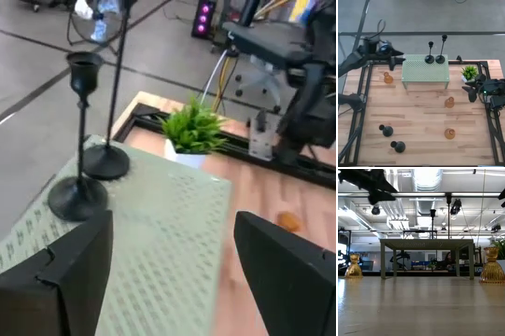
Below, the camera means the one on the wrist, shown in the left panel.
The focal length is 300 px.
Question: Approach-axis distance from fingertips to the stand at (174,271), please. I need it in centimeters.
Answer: 16.0cm

